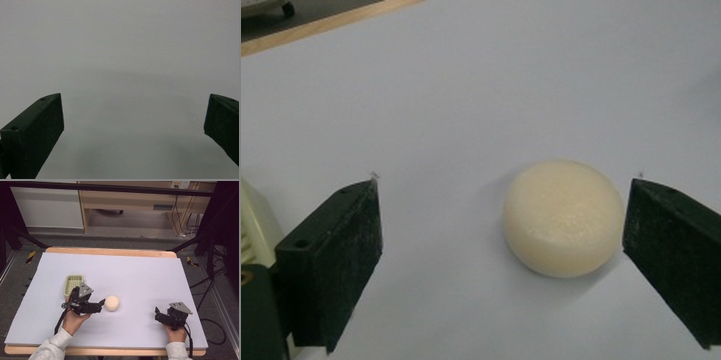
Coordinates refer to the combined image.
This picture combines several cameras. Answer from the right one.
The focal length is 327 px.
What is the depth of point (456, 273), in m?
0.187
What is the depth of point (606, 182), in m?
0.184
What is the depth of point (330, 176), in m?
0.230
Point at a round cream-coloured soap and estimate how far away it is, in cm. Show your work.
Location: (564, 218)
Endpoints: (558, 276), (569, 161)
Size in the image = sqrt((569 - 558)^2 + (276 - 161)^2) = 116 px
True size ≈ 6.5 cm
Distance from the camera = focal length * true size / size in the image = 327 * 6.5 / 116 = 18.3 cm
